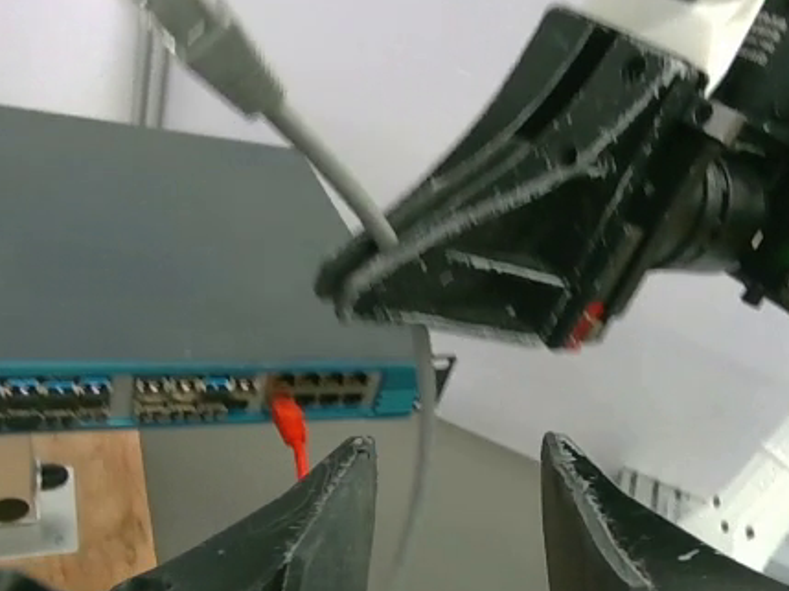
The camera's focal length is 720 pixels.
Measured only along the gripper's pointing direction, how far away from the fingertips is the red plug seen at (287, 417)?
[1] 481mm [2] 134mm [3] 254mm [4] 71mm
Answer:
2
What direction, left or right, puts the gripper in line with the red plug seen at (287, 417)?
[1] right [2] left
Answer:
2
